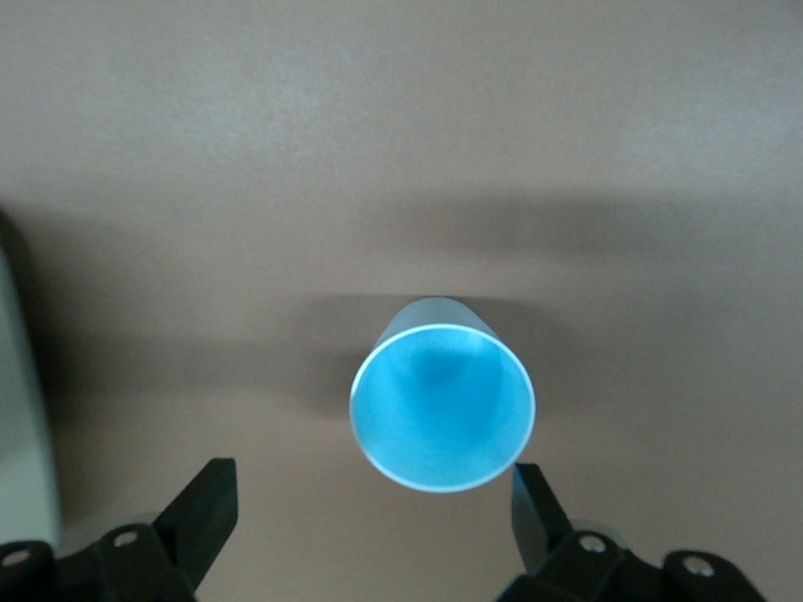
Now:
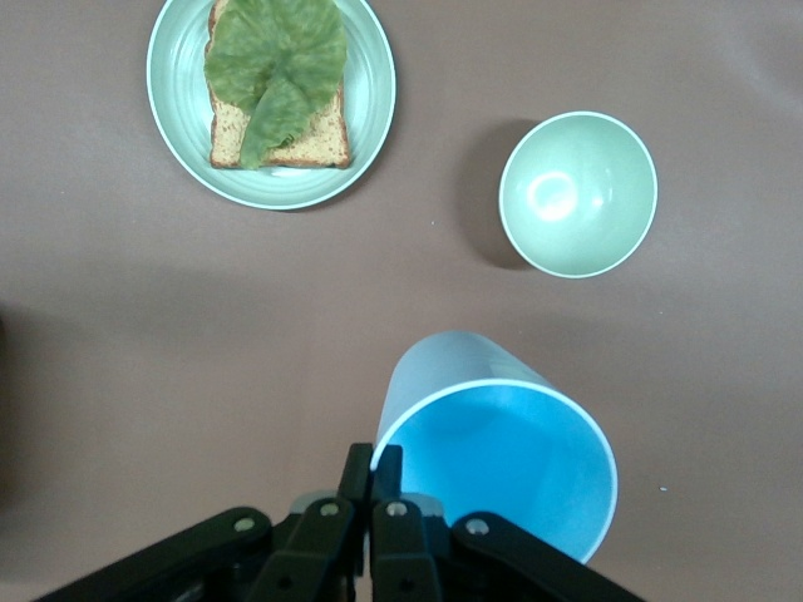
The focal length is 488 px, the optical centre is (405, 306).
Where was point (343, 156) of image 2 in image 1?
out of view
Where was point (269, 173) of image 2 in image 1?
out of view
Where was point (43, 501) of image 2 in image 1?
[131, 504]
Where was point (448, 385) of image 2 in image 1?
moved
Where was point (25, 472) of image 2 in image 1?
[100, 465]
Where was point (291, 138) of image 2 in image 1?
out of view
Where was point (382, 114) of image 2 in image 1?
out of view
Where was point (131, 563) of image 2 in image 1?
on the gripper
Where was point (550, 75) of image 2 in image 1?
out of view
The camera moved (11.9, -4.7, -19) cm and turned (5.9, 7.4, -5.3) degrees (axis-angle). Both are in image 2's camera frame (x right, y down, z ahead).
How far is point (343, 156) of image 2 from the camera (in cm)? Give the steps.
Same point in image 1: out of view, so can't triangulate
Depth by eye: about 40.9 cm
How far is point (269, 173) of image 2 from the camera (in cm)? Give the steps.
Same point in image 1: out of view, so can't triangulate
Depth by eye: about 42.4 cm
